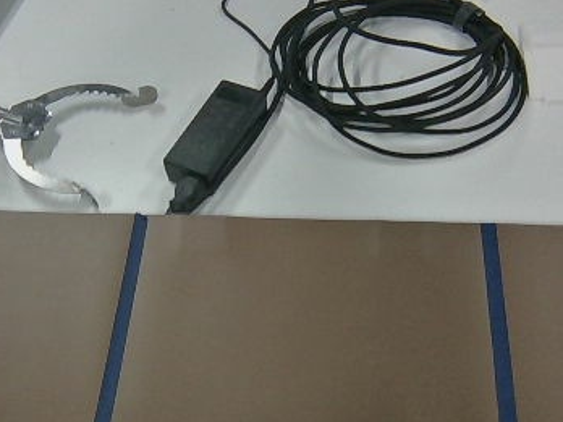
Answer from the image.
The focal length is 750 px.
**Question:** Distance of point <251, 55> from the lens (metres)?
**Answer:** around 0.744 m

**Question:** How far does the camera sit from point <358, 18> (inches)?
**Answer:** around 29.5 in

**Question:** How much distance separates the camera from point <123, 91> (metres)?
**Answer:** around 0.712 m

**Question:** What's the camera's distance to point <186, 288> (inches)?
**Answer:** around 19.5 in

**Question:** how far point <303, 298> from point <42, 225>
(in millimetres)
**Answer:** around 197 mm

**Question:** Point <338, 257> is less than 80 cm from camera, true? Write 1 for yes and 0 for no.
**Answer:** 1

